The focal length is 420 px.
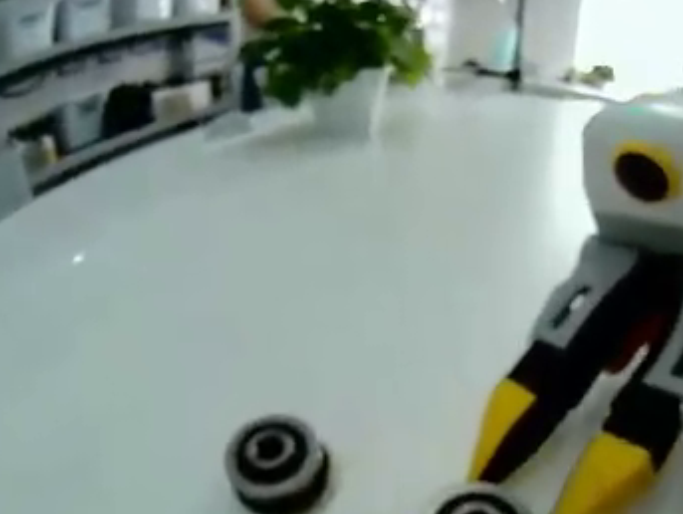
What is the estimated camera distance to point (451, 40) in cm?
445.2

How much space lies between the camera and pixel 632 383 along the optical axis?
117 millimetres

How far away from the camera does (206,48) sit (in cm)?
249.2

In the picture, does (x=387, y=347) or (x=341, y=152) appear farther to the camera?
(x=341, y=152)

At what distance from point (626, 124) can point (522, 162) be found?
49.3 centimetres

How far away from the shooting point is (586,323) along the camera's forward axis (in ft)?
0.493

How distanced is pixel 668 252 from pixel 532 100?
1507 mm

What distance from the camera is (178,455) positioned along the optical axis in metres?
0.182

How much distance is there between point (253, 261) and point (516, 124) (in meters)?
0.775

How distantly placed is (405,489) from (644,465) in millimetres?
95

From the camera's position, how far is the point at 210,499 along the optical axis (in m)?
0.159

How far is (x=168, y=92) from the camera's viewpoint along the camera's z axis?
2.196 metres

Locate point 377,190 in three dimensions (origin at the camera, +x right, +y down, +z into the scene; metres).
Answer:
(0.039, -0.077, 0.484)

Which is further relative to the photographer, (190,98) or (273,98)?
(190,98)

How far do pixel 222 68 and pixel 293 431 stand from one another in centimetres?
293.5

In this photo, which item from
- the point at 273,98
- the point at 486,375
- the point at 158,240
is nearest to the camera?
the point at 486,375

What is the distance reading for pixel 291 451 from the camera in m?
0.153

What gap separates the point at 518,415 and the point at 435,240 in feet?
0.730

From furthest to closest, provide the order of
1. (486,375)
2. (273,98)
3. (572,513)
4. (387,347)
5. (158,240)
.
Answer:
(273,98) > (158,240) > (387,347) > (486,375) > (572,513)

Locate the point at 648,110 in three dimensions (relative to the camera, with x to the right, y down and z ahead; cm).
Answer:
(10.1, -5.7, 11.4)

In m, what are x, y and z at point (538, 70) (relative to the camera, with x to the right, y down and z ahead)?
(2.132, -2.310, 4.297)

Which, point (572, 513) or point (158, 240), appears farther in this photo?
point (158, 240)

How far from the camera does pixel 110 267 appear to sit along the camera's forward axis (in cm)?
39.1
